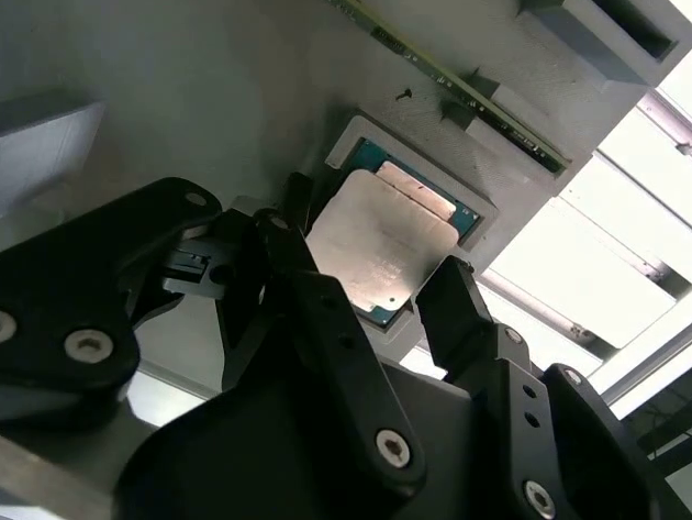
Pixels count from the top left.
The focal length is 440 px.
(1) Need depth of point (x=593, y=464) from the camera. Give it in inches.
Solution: 3.7 in
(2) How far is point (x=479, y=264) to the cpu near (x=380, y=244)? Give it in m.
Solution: 0.044 m
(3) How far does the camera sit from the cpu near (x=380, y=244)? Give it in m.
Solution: 0.143 m
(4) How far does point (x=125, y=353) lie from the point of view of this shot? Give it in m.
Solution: 0.063 m
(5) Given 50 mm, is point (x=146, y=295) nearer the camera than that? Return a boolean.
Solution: false
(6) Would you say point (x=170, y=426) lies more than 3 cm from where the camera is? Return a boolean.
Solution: true
